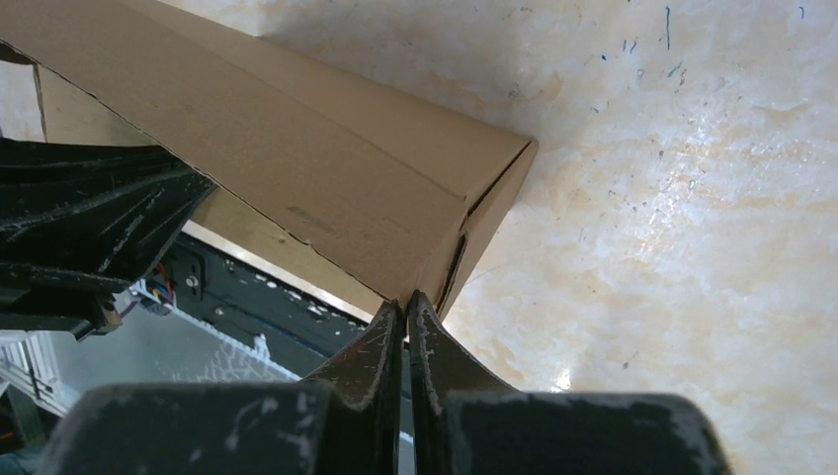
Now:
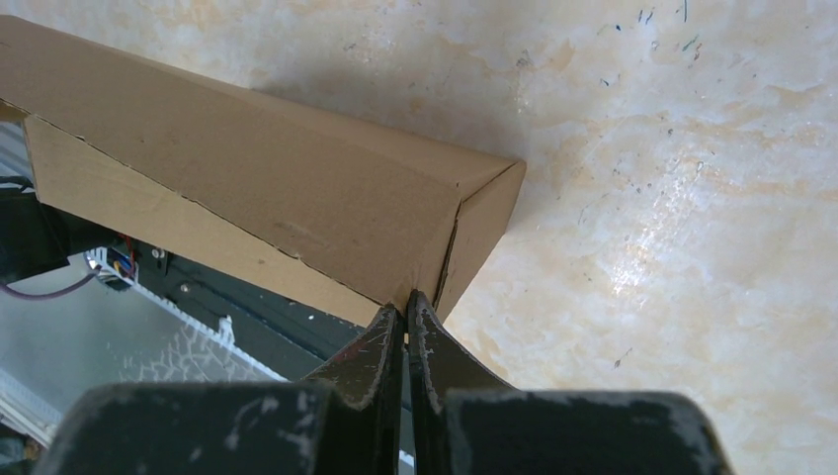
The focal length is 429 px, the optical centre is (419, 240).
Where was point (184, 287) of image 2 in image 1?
[219, 310]
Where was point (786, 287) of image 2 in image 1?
[782, 292]
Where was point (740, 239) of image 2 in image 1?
[735, 250]
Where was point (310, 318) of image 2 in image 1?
[337, 333]
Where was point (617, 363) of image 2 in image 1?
[625, 365]
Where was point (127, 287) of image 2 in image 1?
[168, 311]
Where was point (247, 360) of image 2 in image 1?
[283, 372]
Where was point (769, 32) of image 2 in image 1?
[751, 55]
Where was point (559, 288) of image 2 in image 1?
[566, 300]
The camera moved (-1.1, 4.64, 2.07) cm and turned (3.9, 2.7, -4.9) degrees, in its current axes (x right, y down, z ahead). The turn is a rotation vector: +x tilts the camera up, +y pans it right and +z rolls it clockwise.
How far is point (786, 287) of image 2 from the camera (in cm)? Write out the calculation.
In image 1: (782, 292)
Lens distortion: small
Corrected for the turn = (782, 292) rotated by (-3.9, -2.7, 4.9) degrees = (746, 349)
Disparity in y = 349 - 287 = 62 px
Pixels from centre = 349 - 240 = 109 px
Depth = (focal length * move down - pixels from centre * move ahead) / disparity = (429 * 4.64 - 109 * 2.07) / 62 = (1990.56 - 225.63) / 62 = 1764.93 / 62 = 28.5 cm
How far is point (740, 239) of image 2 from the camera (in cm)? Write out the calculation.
In image 1: (735, 250)
Lens distortion: small
Corrected for the turn = (735, 250) rotated by (-3.9, -2.7, 4.9) degrees = (703, 304)
Disparity in y = 304 - 239 = 65 px
Pixels from centre = 304 - 240 = 64 px
Depth = (focal length * move down - pixels from centre * move ahead) / disparity = (429 * 4.64 - 64 * 2.07) / 65 = (1990.56 - 132.48) / 65 = 1858.08 / 65 = 28.6 cm
